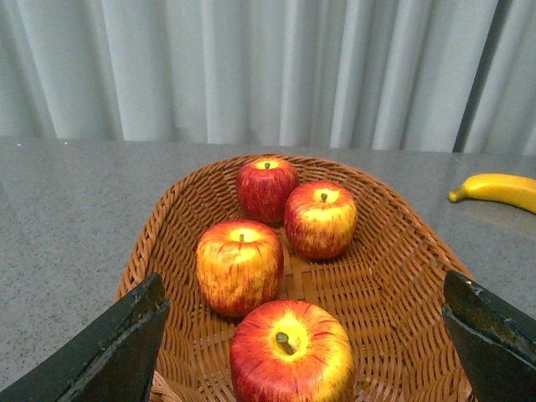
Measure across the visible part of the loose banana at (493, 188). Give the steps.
Actual size: about 4.1 cm
Edge pixels: (492, 201), (496, 173)
Size in the image = sqrt((496 - 492)^2 + (201 - 173)^2) = 28 px
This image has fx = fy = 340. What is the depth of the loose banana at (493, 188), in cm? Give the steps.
Depth = focal length * actual size / size in the image = 340 * 4.1 / 28 = 49.8 cm
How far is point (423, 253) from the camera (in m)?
0.271
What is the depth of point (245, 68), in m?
0.604
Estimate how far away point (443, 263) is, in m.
0.248
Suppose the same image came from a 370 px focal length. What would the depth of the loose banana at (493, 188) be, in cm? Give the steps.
Depth = focal length * actual size / size in the image = 370 * 4.1 / 28 = 54.2 cm
